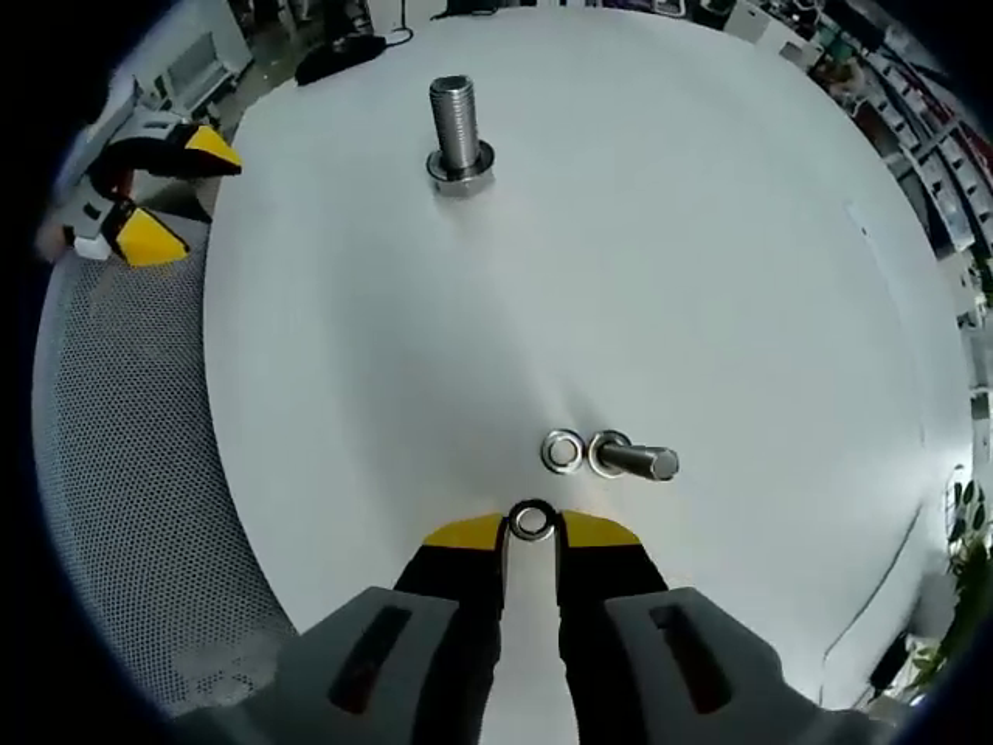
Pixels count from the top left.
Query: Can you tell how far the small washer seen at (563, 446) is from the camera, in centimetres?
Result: 14.1
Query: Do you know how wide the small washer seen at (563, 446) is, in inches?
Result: 0.7
